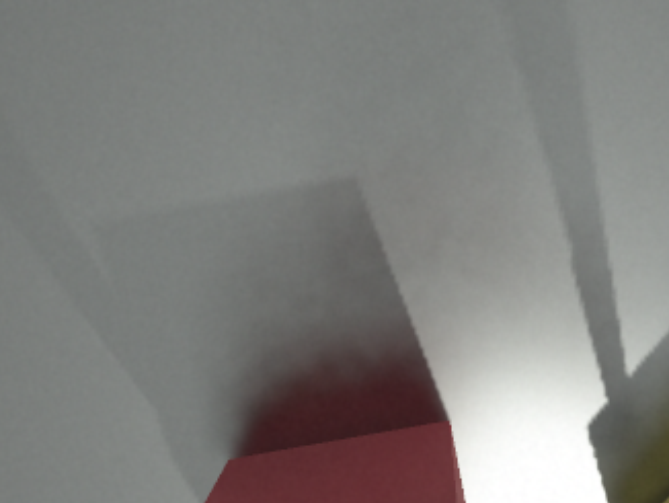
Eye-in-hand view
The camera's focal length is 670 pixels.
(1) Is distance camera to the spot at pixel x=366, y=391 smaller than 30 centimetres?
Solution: Yes.
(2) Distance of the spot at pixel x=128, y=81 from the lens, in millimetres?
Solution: I'd estimate 153 millimetres.
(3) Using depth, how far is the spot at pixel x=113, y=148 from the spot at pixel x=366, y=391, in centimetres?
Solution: It comes to 7.7 centimetres.
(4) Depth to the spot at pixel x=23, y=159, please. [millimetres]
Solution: I'd estimate 159 millimetres.
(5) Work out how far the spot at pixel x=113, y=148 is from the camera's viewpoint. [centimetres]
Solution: About 15.6 centimetres.
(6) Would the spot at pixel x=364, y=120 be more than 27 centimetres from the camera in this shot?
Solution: No.
